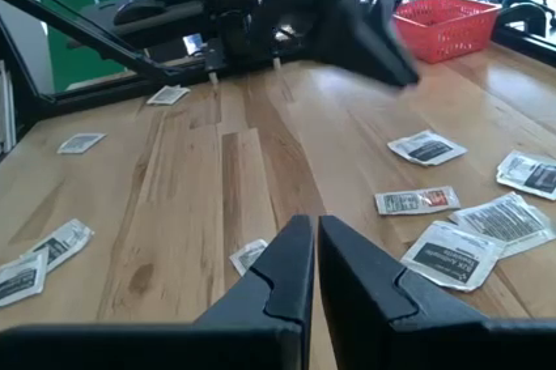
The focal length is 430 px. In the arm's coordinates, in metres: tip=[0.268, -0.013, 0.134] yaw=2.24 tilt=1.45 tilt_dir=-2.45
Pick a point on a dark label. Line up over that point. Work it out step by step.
Dark label: at (437, 256)
Spot straight below the gripper: below the picture
Offset right in the picture ≈ 0.066 m
Offset up in the picture ≈ 0.132 m
Picture right, in the arm's axes = (cos(yaw), sin(yaw)) = (cos(2.24), sin(2.24)) = (-0.620, 0.784)
Picture up, in the arm's axes = (-sin(yaw), cos(yaw)) = (-0.784, -0.620)
Move = offset right · picture right + offset up · picture up = 0.066 · (-0.620, 0.784) + 0.132 · (-0.784, -0.620) = (-0.144, -0.030) m
New position = tip + move = (0.268, -0.013) + (-0.144, -0.030) = (0.124, -0.043) m
Length of the move = √((-0.144)² + (-0.030)²) = 0.147 m
Lined up to begin with (within 0.02 m)? 0.147 ≥ 0.02, so no
